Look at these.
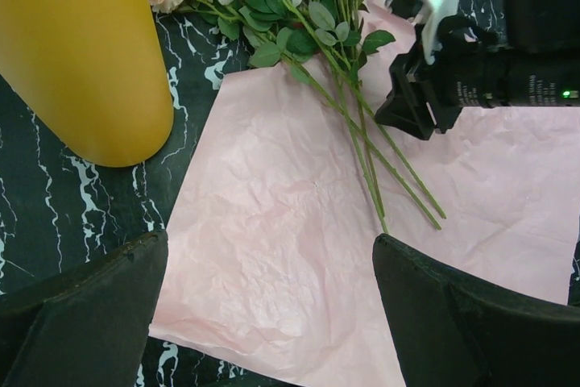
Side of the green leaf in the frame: right.
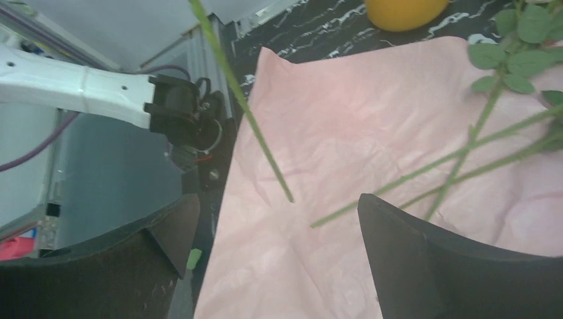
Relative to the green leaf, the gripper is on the left.
